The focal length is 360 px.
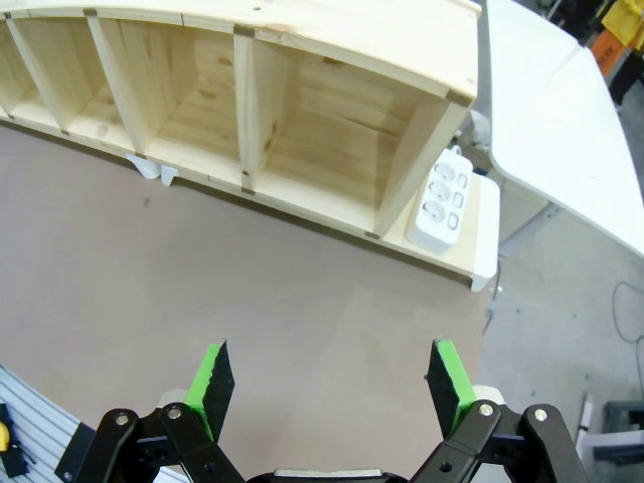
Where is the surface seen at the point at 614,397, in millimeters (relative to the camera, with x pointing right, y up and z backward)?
(1670, -848, -1473)

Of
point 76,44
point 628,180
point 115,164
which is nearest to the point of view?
point 76,44

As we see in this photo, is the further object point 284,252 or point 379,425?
point 284,252

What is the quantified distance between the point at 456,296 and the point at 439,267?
5.6 cm

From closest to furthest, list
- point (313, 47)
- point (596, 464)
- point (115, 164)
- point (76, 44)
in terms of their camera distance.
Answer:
1. point (313, 47)
2. point (76, 44)
3. point (115, 164)
4. point (596, 464)

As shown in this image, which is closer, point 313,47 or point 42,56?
point 313,47

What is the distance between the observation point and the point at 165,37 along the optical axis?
41.9 cm

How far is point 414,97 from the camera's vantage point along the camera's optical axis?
49.1 cm

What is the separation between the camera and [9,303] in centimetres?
43.7

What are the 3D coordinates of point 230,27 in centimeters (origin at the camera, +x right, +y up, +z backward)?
(-8.0, 19.4, -27.0)

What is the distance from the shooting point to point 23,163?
538 millimetres

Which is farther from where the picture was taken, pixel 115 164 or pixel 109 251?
pixel 115 164

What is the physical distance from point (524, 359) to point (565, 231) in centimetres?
87.0

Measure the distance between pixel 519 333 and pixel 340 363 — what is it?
4.598 feet

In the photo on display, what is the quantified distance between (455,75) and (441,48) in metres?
0.039

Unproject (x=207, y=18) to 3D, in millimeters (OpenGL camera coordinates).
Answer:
(-102, 206, -267)

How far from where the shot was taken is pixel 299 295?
0.529m

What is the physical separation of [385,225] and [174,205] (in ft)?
1.095

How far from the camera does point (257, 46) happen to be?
299mm

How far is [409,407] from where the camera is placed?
0.488m

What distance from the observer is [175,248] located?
0.527 meters

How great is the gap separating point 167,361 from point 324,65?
0.477 meters

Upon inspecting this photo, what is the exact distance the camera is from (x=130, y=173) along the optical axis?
56.5 centimetres
